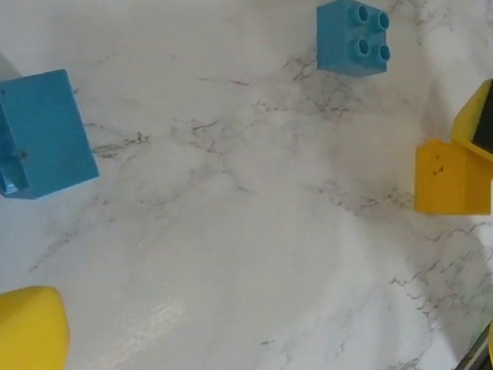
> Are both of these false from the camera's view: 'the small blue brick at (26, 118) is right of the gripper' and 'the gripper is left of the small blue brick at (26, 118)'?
yes
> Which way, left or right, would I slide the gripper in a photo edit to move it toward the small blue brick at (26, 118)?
left
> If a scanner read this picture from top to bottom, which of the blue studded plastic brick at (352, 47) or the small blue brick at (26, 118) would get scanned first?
the blue studded plastic brick
